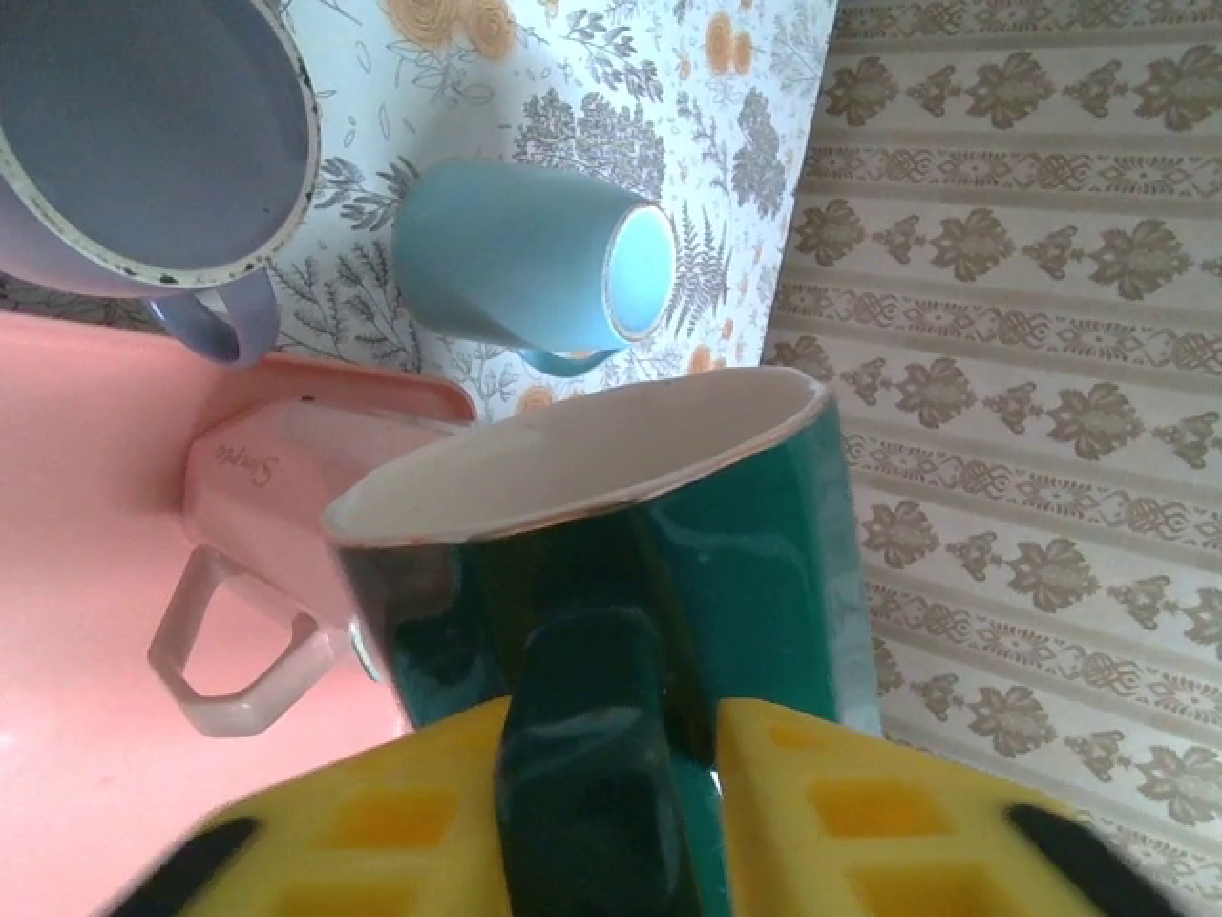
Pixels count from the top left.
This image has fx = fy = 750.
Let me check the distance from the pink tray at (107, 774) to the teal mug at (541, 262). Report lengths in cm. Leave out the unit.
24

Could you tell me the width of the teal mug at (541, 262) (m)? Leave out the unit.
0.07

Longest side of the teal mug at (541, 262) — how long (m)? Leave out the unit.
0.12

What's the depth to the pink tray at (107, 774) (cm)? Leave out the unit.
26

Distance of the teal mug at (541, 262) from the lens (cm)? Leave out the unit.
29

